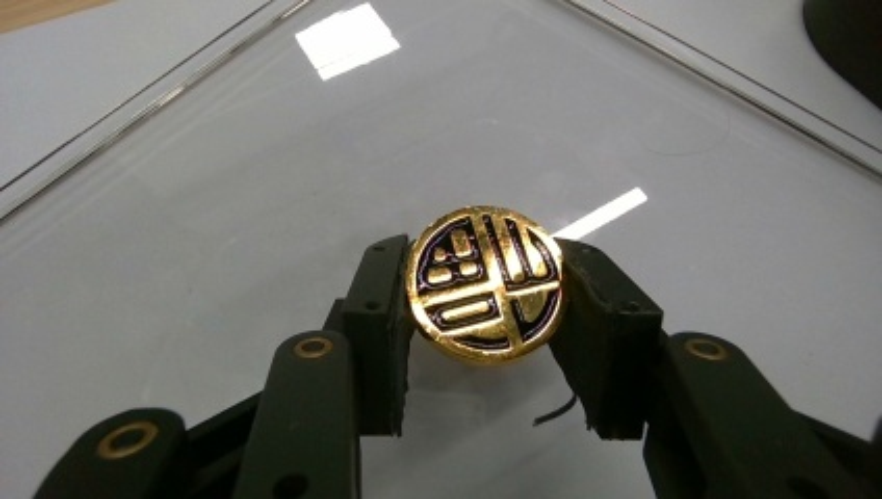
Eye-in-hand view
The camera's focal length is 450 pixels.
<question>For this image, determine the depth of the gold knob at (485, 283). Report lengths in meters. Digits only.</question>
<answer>0.085</answer>
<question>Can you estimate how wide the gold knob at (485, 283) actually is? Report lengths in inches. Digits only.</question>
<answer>1.2</answer>
